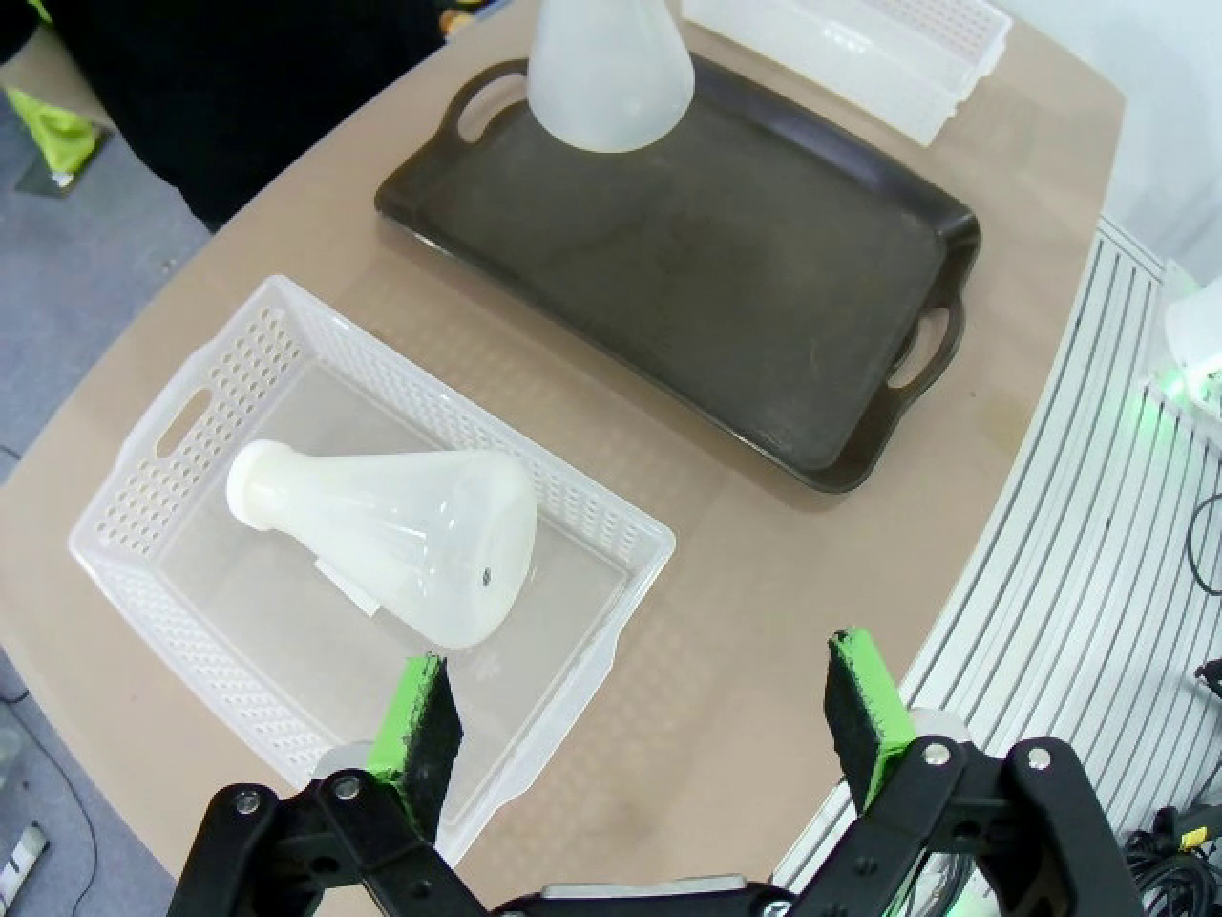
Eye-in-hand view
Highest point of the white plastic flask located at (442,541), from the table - 8.9 cm
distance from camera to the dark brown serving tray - 47.1 cm
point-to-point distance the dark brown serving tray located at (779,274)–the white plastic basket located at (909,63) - 33.8 cm
